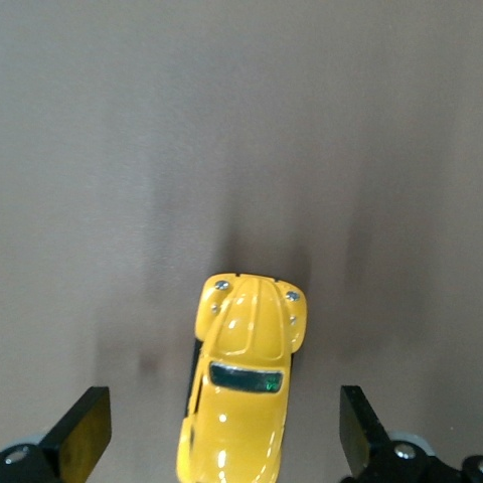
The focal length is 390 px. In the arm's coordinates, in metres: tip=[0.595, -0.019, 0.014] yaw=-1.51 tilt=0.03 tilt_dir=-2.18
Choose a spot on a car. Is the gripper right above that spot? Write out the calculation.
Car: pixel (239, 381)
Where the gripper would land: (226, 393)
Offset right in the picture ≈ 0.006 m
Offset up in the picture ≈ 0.011 m
Picture right, in the arm's axes = (cos(yaw), sin(yaw)) = (cos(-1.51), sin(-1.51)) = (0.061, -0.998)
Picture up, in the arm's axes = (-sin(yaw), cos(yaw)) = (0.998, 0.061)
Move = offset right × picture right + offset up × picture up = 0.006 × (0.061, -0.998) + 0.011 × (0.998, 0.061) = (0.011, -0.005) m
Target = tip + move = (0.595, -0.019) + (0.011, -0.005) = (0.606, -0.024) m
Length of the move = √(0.011² + (-0.005)²) = 0.012 m
Lined up (within 0.02 m)? 0.012 < 0.02, so yes
